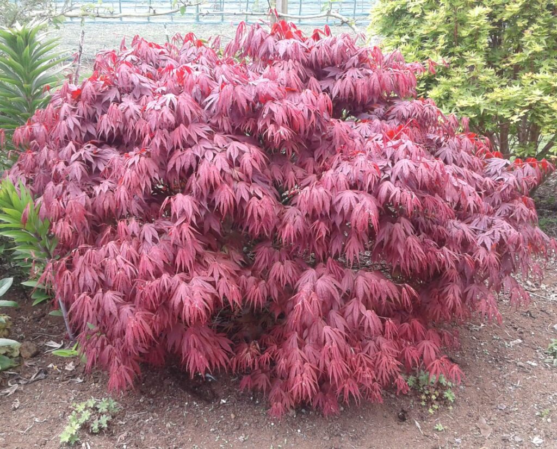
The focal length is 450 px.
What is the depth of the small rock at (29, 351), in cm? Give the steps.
Opposite edges: (19, 349), (38, 349)
Actual size ≈ 13.1 cm
Size in pixels = 38 - 19 = 19 px
Depth = focal length * actual size / size in pixels = 450 * 13.1 / 19 = 310.3 cm
